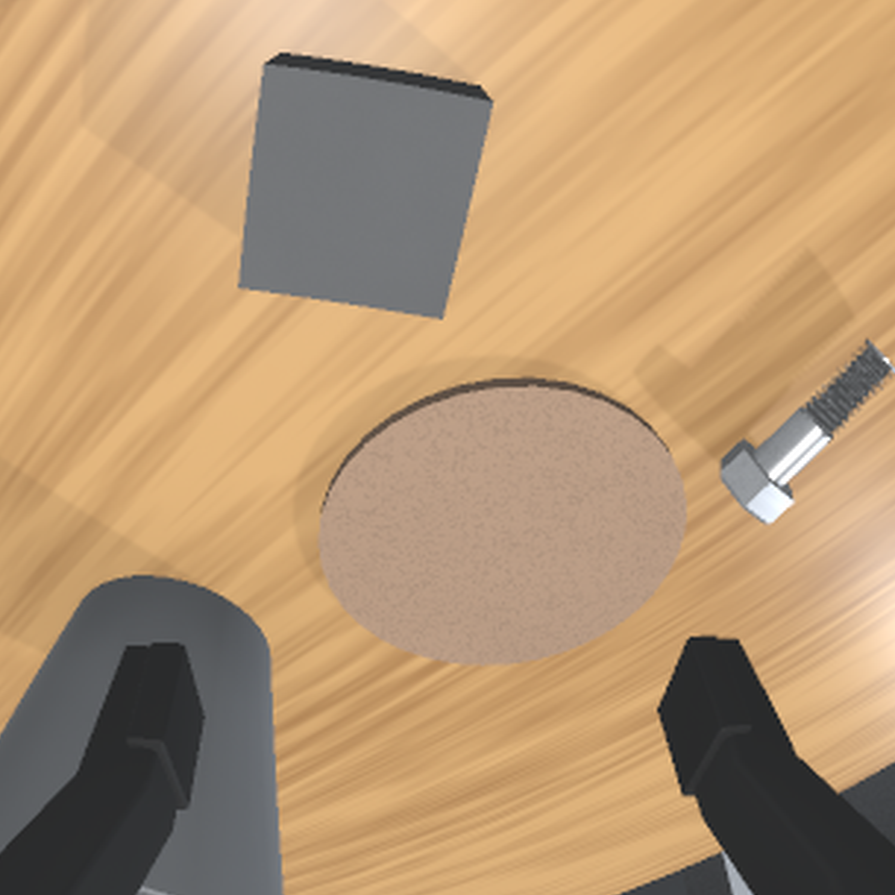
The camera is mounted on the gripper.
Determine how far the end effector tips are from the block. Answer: Roughly 3.3 inches.
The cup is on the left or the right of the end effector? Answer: The answer is left.
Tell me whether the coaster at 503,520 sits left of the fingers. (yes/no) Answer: no
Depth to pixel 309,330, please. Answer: About 6.4 inches.
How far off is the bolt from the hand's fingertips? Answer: 4.3 inches from the fingertips.
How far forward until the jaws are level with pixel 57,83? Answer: About 3.0 inches along the axis.
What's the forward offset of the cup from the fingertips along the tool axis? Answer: 0.5 inches from the fingertips.
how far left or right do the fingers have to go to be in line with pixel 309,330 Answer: Looks like 1.0 inches left.
